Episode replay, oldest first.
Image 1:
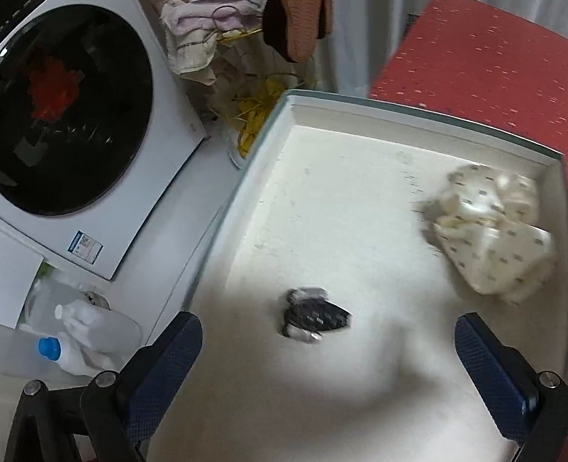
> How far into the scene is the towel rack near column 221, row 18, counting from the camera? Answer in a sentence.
The range from the camera to the towel rack near column 221, row 18 is 48.3 cm.
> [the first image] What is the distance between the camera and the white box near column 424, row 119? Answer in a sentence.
Measured from the camera, the white box near column 424, row 119 is 17.8 cm away.
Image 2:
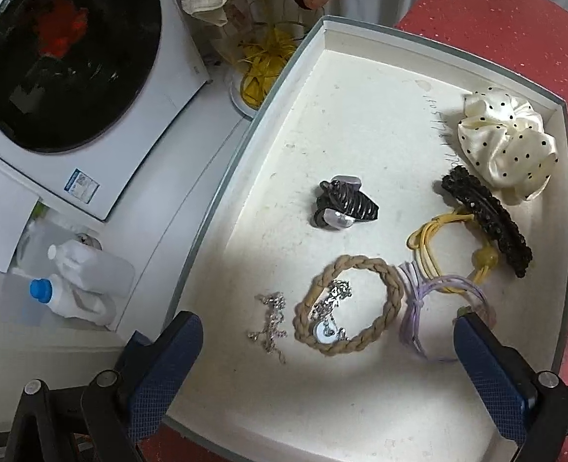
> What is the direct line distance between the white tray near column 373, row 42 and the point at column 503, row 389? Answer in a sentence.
The distance from the white tray near column 373, row 42 to the point at column 503, row 389 is 23.6 cm.
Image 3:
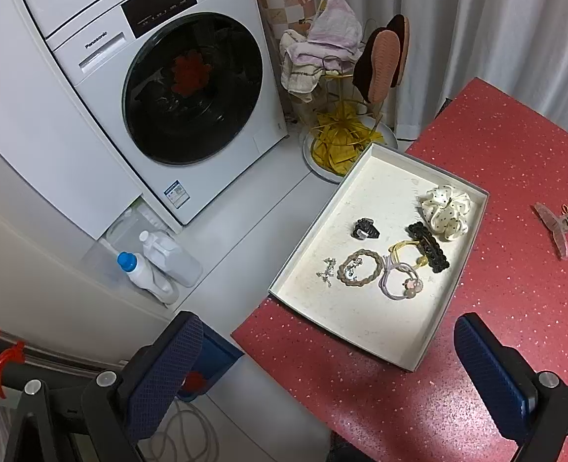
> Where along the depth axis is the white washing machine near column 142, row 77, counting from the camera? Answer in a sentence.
The white washing machine near column 142, row 77 has a depth from the camera of 66.8 cm.
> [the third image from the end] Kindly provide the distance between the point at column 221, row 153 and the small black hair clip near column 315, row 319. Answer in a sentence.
The Euclidean distance from the point at column 221, row 153 to the small black hair clip near column 315, row 319 measures 92.5 cm.
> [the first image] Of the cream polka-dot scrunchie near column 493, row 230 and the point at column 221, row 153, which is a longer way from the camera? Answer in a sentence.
Comparing the cream polka-dot scrunchie near column 493, row 230 with the point at column 221, row 153, the object at greater depth is the point at column 221, row 153.
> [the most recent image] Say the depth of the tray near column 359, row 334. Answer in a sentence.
The range from the camera to the tray near column 359, row 334 is 36.3 cm.
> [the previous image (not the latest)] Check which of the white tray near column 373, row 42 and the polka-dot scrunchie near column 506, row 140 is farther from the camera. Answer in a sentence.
Checking the white tray near column 373, row 42 against the polka-dot scrunchie near column 506, row 140, the farther from the camera turns out to be the white tray.
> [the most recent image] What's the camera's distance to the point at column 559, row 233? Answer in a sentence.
The point at column 559, row 233 appears at a camera distance of 33.2 cm.
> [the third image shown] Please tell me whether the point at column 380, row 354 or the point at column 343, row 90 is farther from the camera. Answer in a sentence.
Of the point at column 380, row 354 and the point at column 343, row 90, the one farther from the camera is the point at column 343, row 90.
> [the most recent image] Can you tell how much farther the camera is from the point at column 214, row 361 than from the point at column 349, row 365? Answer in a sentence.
Behind the point at column 349, row 365, at a greater camera distance, sits the point at column 214, row 361, by 57.0 cm.
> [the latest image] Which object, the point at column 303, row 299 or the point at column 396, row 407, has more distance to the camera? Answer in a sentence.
Between the point at column 303, row 299 and the point at column 396, row 407, the object deeper in the scene is the point at column 303, row 299.
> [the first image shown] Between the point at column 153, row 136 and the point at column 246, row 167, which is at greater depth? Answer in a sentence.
Comparing how far the point at column 153, row 136 and the point at column 246, row 167 are from the camera, the farther is the point at column 153, row 136.
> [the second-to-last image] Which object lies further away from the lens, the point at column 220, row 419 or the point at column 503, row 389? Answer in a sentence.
Comparing how far the point at column 220, row 419 and the point at column 503, row 389 are from the camera, the farther is the point at column 220, row 419.
